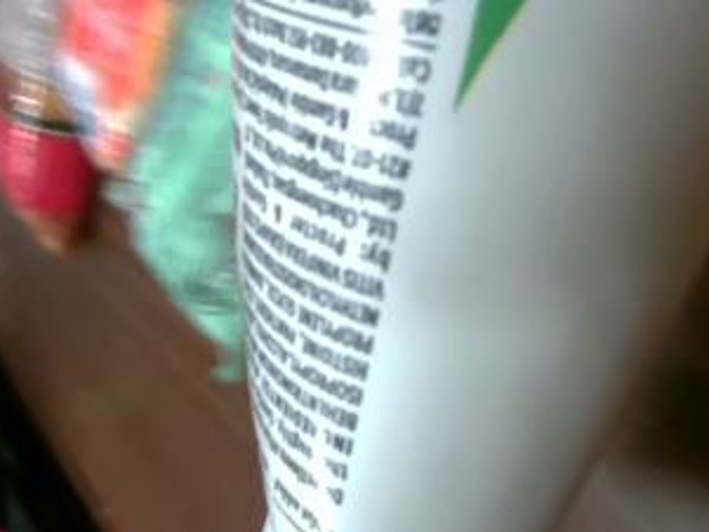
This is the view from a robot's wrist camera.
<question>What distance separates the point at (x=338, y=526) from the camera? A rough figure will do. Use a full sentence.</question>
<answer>The point at (x=338, y=526) appears at a camera distance of 0.06 m.</answer>
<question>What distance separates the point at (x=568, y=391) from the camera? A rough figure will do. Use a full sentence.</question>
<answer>The point at (x=568, y=391) appears at a camera distance of 0.06 m.</answer>
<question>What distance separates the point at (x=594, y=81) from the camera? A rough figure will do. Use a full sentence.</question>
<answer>The point at (x=594, y=81) appears at a camera distance of 0.05 m.</answer>
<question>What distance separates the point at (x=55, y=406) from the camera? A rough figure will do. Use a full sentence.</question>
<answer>The point at (x=55, y=406) appears at a camera distance of 0.42 m.</answer>
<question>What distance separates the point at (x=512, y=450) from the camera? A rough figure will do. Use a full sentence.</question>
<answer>The point at (x=512, y=450) appears at a camera distance of 0.06 m.</answer>
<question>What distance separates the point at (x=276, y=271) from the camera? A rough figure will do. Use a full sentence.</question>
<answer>The point at (x=276, y=271) appears at a camera distance of 0.07 m.</answer>
